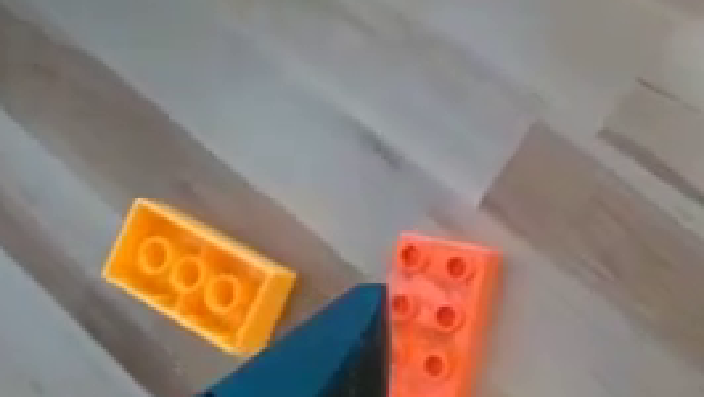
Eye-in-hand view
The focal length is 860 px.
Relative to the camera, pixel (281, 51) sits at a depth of 34.1 cm.
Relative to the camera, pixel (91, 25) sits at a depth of 38.0 cm.
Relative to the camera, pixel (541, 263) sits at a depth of 28.8 cm.
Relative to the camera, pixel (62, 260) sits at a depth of 36.8 cm.
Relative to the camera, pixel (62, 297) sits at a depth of 36.5 cm.
